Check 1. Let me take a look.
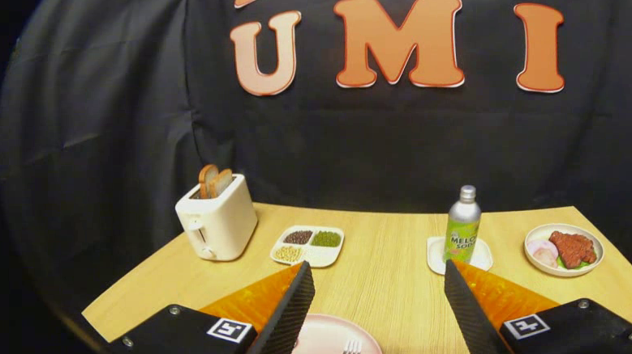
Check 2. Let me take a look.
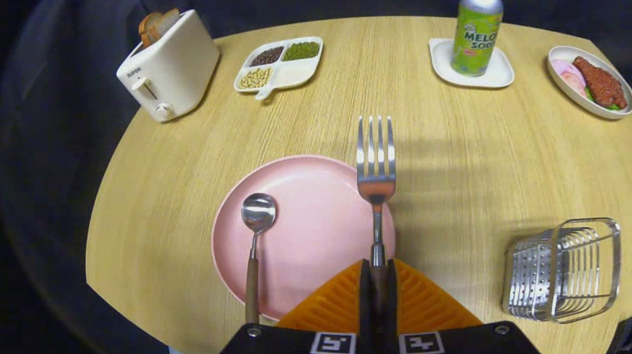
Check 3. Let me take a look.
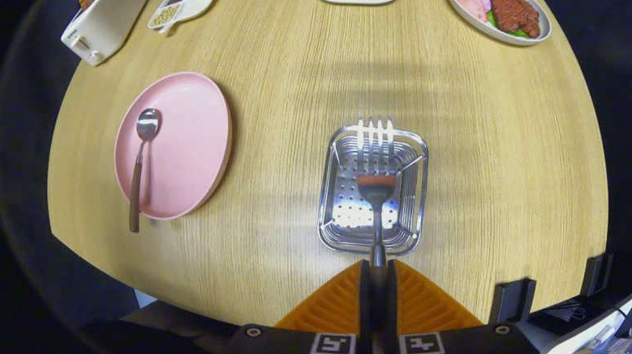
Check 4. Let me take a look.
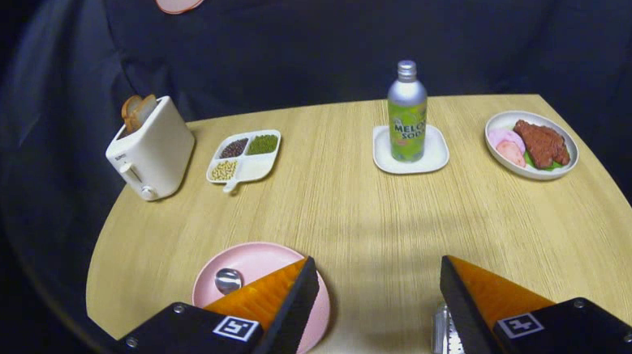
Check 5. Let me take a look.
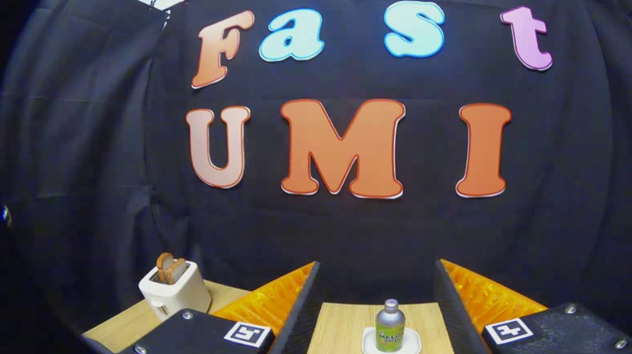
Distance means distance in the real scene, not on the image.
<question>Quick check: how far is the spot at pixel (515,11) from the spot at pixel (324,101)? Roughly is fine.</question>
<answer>70 cm</answer>
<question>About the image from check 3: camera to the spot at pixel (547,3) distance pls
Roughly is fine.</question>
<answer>37 cm, roughly.</answer>
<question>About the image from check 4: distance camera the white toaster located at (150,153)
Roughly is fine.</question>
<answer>I'd say 45 cm.</answer>
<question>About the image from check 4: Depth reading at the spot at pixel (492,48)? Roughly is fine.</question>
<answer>Depth: 50 cm.</answer>
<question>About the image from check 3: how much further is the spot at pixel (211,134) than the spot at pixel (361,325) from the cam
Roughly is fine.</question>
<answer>23 cm.</answer>
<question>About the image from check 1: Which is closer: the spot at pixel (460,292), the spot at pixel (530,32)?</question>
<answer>The spot at pixel (460,292).</answer>
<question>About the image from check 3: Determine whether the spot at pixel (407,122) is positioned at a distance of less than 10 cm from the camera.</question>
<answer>Nope.</answer>
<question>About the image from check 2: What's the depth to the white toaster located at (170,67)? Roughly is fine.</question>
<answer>It's 36 cm away.</answer>
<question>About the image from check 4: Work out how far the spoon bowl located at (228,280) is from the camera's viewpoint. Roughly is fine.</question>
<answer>35 cm, roughly.</answer>
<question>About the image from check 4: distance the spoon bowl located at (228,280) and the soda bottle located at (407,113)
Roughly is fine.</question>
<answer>Around 39 cm.</answer>
